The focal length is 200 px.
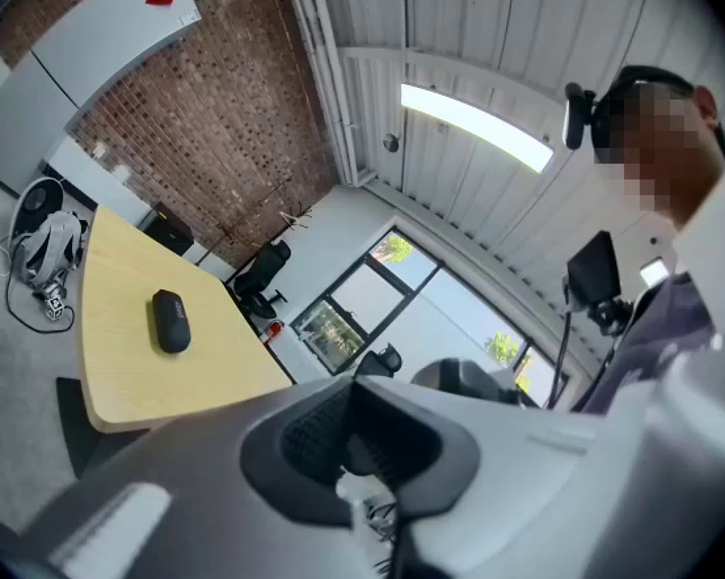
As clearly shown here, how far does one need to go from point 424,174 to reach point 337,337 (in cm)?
227.9

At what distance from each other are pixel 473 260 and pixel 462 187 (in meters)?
0.87

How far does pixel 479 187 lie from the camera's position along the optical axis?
1716mm

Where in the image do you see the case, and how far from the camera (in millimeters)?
(171, 321), 291 millimeters

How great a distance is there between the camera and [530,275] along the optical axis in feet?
6.47

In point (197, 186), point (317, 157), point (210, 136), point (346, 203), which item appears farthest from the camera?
point (346, 203)

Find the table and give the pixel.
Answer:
(121,383)

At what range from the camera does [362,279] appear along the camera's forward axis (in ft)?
8.78

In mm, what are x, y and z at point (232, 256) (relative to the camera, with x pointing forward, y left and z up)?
(2321, 1749, 439)

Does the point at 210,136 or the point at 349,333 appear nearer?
the point at 210,136

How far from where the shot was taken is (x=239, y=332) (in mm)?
601

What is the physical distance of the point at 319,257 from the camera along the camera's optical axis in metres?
2.53

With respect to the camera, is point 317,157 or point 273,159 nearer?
point 273,159

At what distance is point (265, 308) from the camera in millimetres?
2023

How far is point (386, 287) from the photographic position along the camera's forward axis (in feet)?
8.58

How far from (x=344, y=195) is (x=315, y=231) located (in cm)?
74.7

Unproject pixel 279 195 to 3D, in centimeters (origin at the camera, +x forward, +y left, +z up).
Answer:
(227.2, 106.8, 122.2)

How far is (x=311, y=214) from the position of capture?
107.74 inches

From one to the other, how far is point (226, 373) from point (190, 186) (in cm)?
205.3
